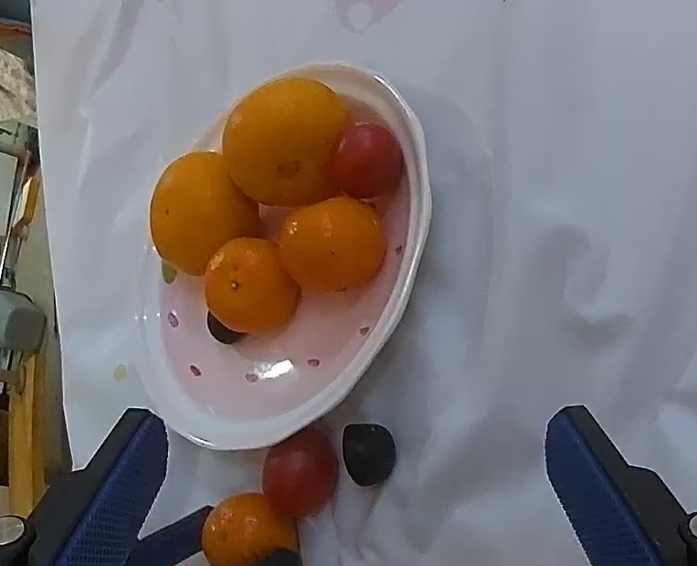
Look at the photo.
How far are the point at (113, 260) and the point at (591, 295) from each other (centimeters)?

29.7 cm

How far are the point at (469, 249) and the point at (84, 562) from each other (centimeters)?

16.9 cm

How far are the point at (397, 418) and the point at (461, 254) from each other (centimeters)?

6.7 cm

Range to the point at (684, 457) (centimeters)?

14.0 cm

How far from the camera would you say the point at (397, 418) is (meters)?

0.210 m

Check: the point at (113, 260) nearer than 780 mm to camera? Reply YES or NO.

YES

